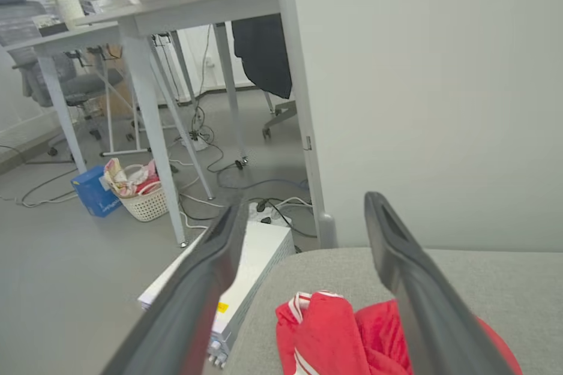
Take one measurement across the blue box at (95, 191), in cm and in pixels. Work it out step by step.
Actual span ≈ 21.8 cm
Endpoints: (85, 172), (107, 214)
Apparent span = √((107 − 85)² + (214 − 172)²) = 47 px
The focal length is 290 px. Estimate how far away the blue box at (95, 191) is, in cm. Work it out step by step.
Depth = focal length × actual span ÷ apparent span = 290 × 21.8 ÷ 47 = 134.5 cm
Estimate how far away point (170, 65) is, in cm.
255.2
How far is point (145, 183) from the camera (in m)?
1.316
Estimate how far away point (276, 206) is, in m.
1.202
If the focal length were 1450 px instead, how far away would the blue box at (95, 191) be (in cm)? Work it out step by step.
Depth = focal length × actual span ÷ apparent span = 1450 × 21.8 ÷ 47 = 672.6 cm
